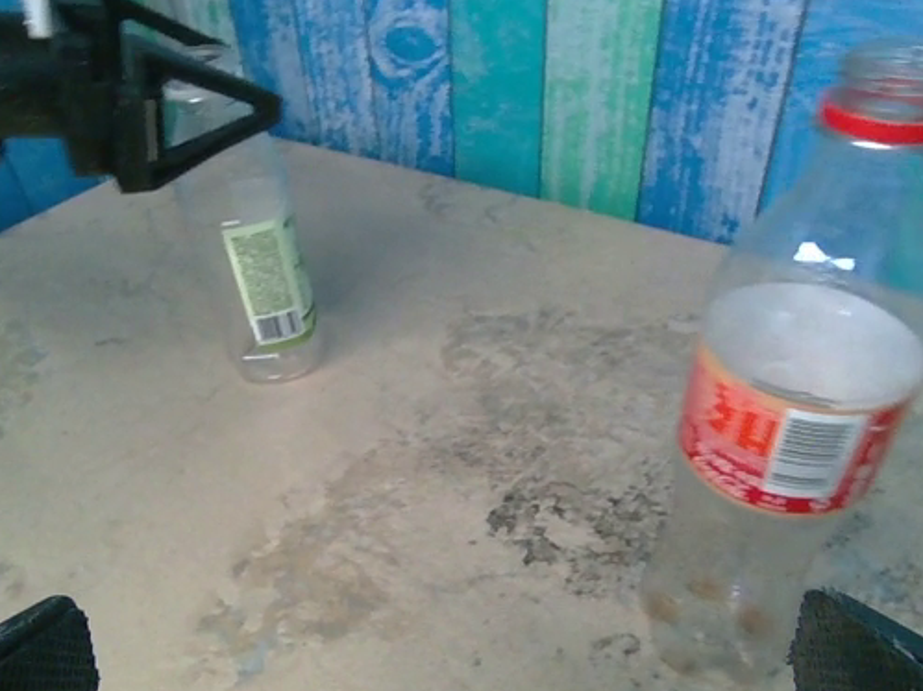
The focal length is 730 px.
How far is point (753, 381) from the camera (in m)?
0.20
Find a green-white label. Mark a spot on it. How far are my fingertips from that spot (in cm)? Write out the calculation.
Where the fingertips would meet: pixel (442, 632), depth ~ 9.6 cm
Green-white label: pixel (265, 252), depth ~ 41.7 cm
Ahead = object depth - fingertip depth = 41.7 - 9.6 = 32.1 cm
Right of the fingertips ~ -9.7 cm
Down from the fingertips ~ -10.9 cm
Straight-line distance = sqrt(ahead**2 + right**2 + down**2) = sqrt(32.1**2 + (-9.7)**2 + (-10.9)**2) = 35.3 cm
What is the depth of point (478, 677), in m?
0.31
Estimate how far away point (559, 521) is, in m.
0.37
